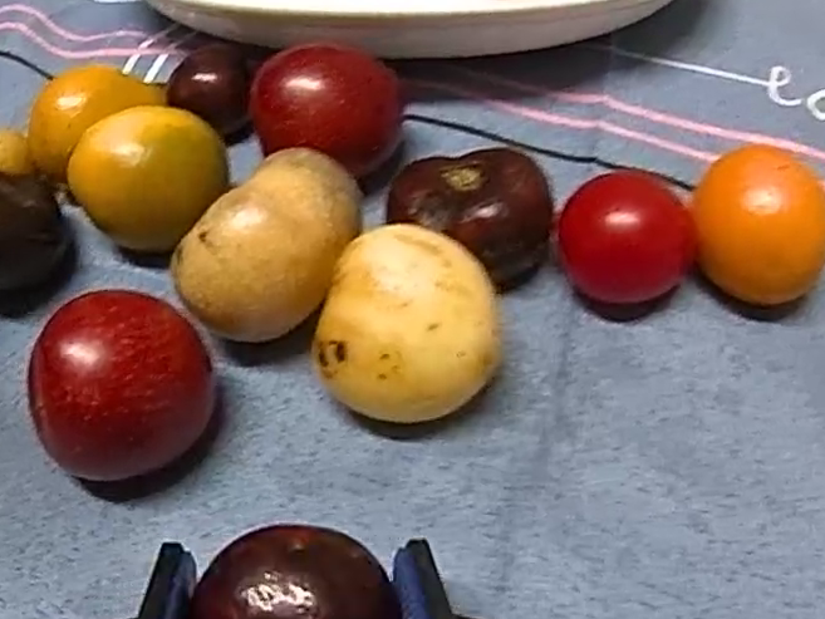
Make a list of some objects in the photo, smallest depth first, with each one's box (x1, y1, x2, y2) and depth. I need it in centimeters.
1. yellow potato: [315, 223, 502, 423]; 14.0 cm
2. yellow potato: [172, 149, 362, 343]; 15.3 cm
3. red cherry tomato: [556, 170, 697, 305]; 15.7 cm

